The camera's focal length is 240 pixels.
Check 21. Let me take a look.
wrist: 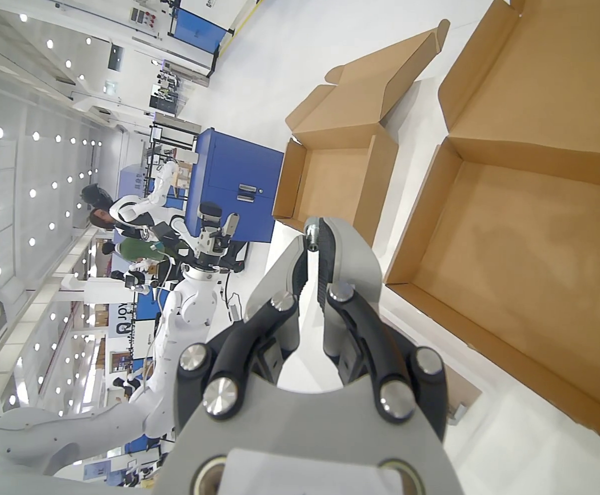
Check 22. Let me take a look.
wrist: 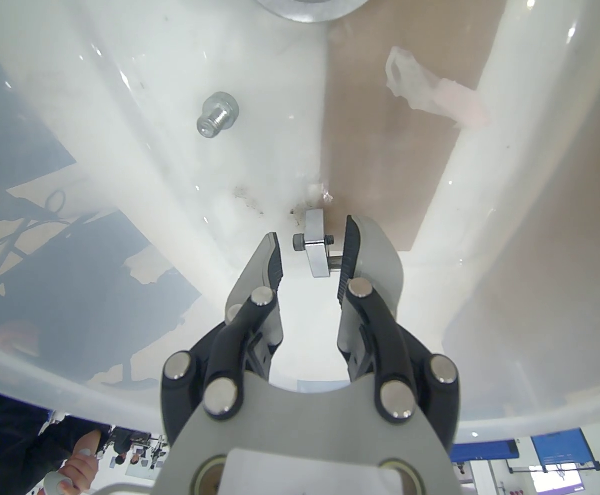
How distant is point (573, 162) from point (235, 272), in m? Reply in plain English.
Approximately 0.2m.
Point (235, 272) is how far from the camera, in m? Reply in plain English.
Point (235, 272) sits about 0.2m away.
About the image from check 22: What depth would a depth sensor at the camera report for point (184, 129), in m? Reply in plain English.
Around 0.1m.
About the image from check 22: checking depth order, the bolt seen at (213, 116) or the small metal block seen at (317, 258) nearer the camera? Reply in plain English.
The bolt is nearer.
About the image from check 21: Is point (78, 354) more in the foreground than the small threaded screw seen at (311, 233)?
No.
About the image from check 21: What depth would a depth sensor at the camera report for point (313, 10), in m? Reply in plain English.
2.1m from the camera.
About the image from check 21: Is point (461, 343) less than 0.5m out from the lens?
Yes.
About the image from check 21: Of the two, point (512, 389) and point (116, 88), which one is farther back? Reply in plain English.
Point (116, 88) lies farther out.
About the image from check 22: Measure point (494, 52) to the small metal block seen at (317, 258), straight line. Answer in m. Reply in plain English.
It's about 0.1m.
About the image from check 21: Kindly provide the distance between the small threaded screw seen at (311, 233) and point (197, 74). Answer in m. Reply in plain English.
Just about 7.0m.
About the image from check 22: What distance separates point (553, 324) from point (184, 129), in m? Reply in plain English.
0.2m
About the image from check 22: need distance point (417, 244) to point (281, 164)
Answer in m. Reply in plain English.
Around 0.1m, point to point.
